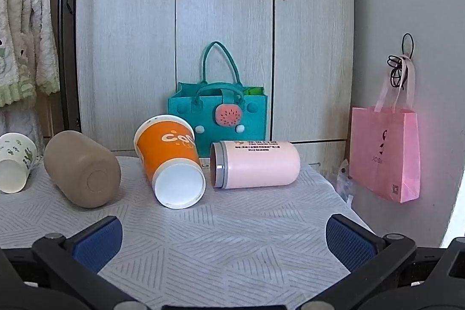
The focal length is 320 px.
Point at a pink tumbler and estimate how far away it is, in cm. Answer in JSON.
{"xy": [255, 164], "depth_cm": 39.5}
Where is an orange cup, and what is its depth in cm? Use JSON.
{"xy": [172, 161], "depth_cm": 34.7}
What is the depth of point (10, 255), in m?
0.072
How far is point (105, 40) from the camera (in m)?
0.996
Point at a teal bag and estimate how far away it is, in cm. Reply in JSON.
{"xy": [217, 114], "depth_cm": 91.7}
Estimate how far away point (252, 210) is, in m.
0.359
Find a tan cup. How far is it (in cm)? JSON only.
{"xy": [83, 174], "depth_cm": 32.3}
